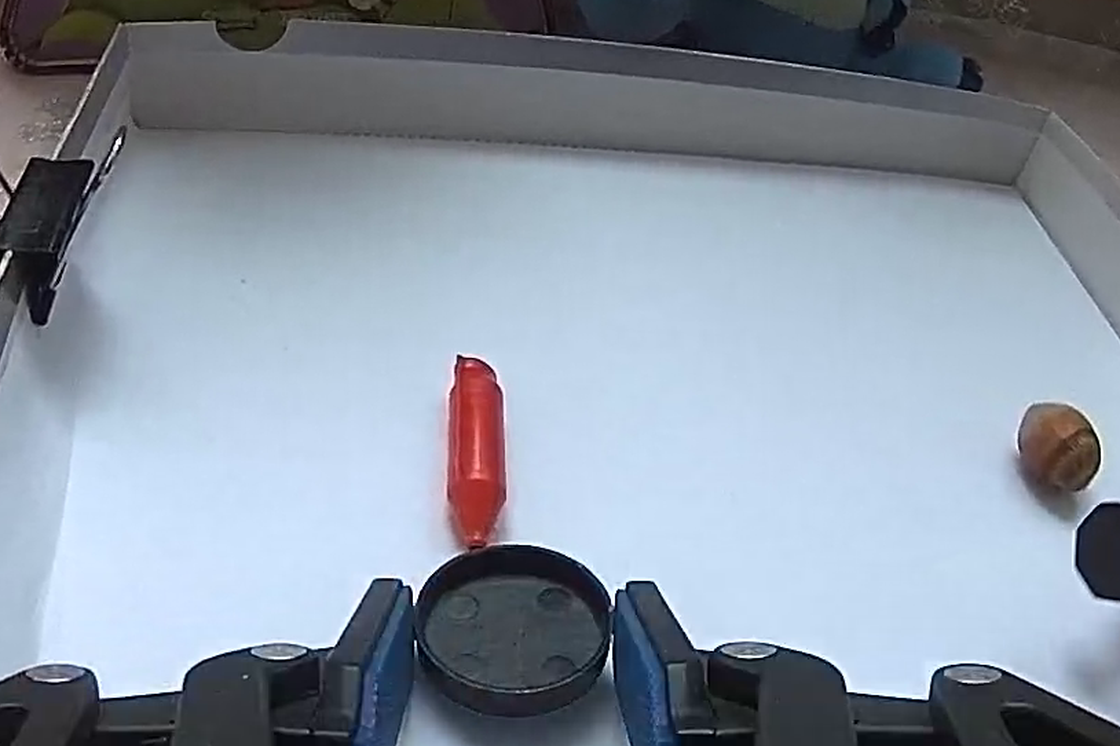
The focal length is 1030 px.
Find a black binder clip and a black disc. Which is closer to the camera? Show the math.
Black binder clip: at (41, 209), depth ≈ 19.2 cm
Black disc: at (515, 625), depth ≈ 16.4 cm
Comparison: 16.4 < 19.2
Closer to the camera: black disc
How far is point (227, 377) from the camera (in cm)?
21.1
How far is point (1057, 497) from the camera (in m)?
0.223
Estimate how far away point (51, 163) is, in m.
0.202
